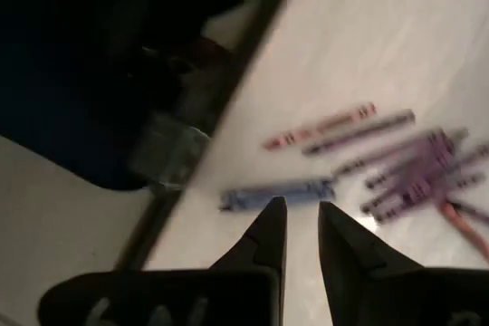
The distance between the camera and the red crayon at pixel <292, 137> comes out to 0.241 m.
